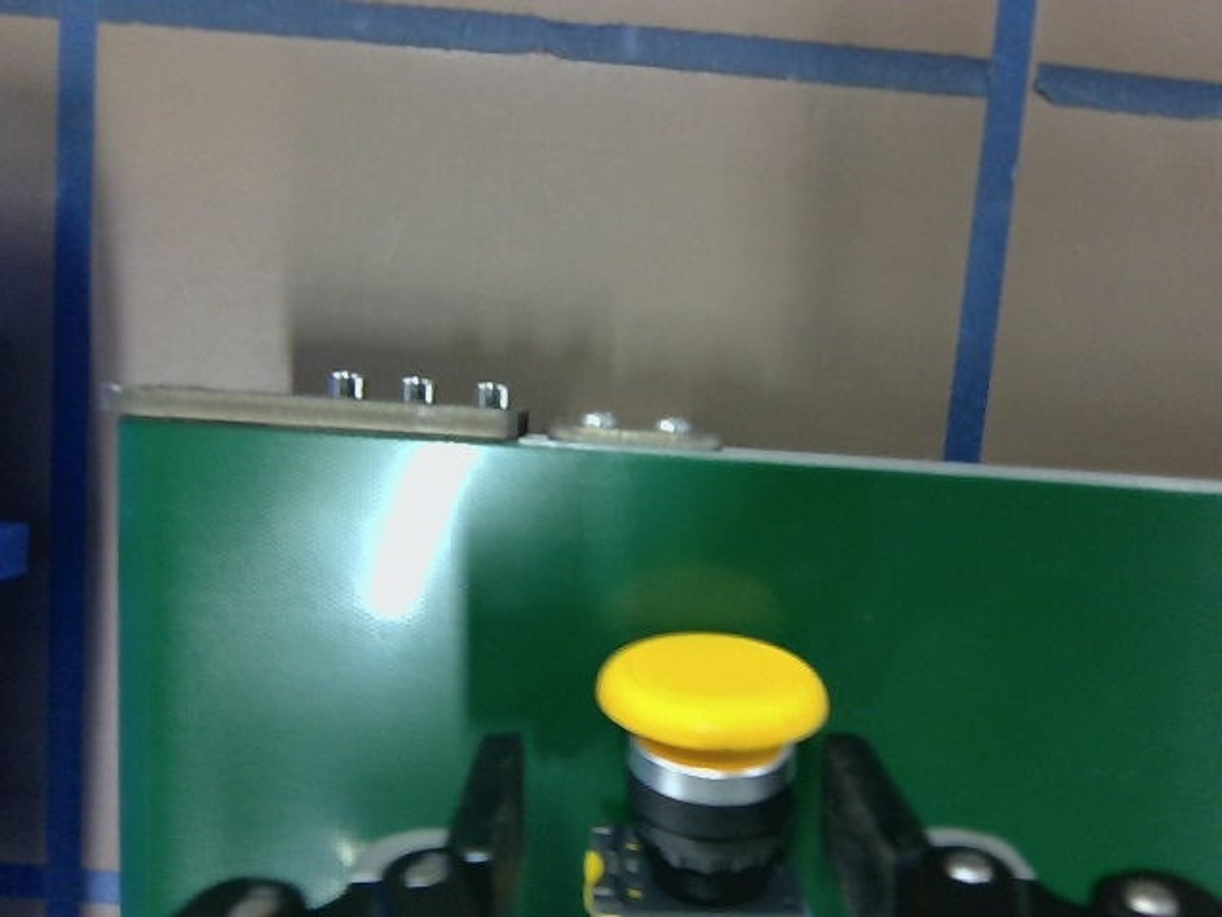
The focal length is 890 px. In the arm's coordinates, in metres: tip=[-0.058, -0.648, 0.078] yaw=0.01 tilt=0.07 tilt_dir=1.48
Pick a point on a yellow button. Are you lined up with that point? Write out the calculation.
Yellow button: pixel (715, 696)
Going straight down, the gripper lands at: (684, 779)
Gap right in the picture: about 0.005 m
Gap up in the picture: about 0.017 m
Picture right, in the arm's axes = (cos(yaw), sin(yaw)) = (cos(0.01), sin(0.01)) = (1.000, 0.010)
Picture up, in the arm's axes = (-sin(yaw), cos(yaw)) = (-0.010, 1.000)
Move = gap right * picture right + gap up * picture up = 0.005 * (1.000, 0.010) + 0.017 * (-0.010, 1.000) = (0.005, 0.017) m
New position = tip + move = (-0.058, -0.648) + (0.005, 0.017) = (-0.053, -0.631) m
Distance to move = sqrt(0.005^2 + 0.017^2) = 0.018 m
Lined up (within 0.02 m)? 0.018 < 0.02, so yes
